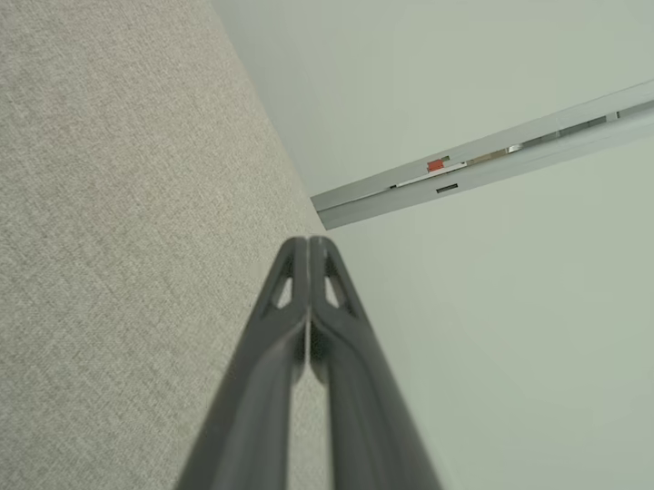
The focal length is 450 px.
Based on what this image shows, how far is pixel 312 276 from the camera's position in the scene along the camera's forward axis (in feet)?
0.289

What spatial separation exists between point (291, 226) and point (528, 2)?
0.446 m

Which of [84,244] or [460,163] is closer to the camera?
[84,244]

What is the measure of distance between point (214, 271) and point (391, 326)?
687mm

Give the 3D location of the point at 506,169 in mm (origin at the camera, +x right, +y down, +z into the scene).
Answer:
(278, -118, 697)

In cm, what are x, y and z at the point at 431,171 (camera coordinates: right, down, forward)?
(16.9, -11.8, 71.9)

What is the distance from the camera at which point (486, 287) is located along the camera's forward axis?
32.22 inches

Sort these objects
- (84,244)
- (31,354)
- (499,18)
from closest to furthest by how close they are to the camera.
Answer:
1. (31,354)
2. (84,244)
3. (499,18)

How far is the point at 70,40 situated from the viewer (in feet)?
0.668

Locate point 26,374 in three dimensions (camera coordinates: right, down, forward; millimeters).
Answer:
(-105, 46, 148)

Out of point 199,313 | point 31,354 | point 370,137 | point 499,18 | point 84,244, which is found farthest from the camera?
point 370,137

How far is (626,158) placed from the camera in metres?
0.642

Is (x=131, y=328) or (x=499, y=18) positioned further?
(x=499, y=18)

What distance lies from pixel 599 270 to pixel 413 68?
44.8cm

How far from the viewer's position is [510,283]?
803 millimetres

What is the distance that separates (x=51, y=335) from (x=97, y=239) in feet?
0.153

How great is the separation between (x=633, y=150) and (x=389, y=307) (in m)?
0.466

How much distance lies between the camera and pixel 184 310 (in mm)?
227

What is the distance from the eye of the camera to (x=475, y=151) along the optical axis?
690 millimetres

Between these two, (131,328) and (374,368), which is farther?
(131,328)

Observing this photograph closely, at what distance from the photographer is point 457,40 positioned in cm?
60.2

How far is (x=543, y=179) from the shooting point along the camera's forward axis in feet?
2.230

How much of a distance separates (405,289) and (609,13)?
52.0 centimetres
